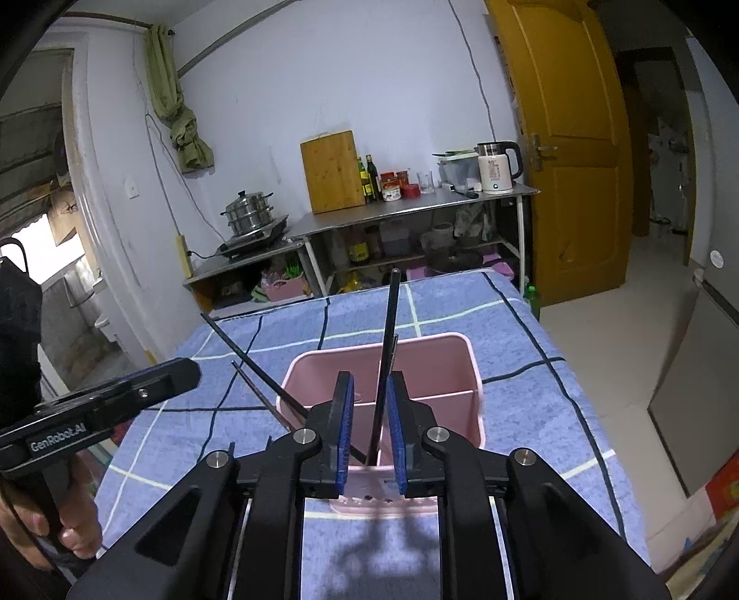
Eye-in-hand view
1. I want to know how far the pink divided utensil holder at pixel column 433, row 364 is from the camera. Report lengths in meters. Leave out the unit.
0.23
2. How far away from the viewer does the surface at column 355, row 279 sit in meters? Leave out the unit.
1.68
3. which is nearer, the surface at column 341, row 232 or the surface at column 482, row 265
surface at column 482, row 265
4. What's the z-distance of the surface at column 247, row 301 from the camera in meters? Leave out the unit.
1.43
